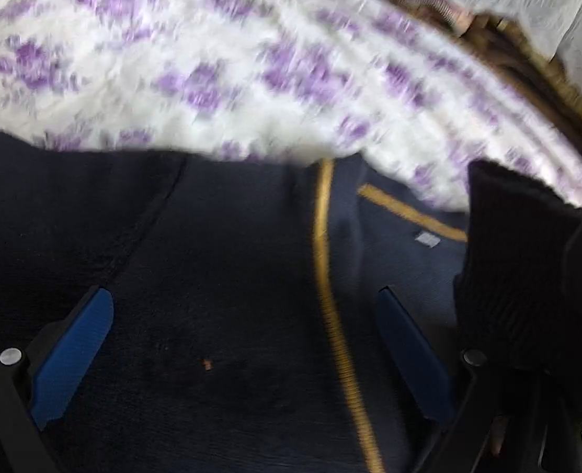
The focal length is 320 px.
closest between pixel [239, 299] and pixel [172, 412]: pixel [172, 412]
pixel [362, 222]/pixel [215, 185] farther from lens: pixel [362, 222]
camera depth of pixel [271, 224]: 6 in
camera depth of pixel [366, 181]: 7 in
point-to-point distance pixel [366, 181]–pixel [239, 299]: 4 in
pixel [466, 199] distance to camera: 8 in
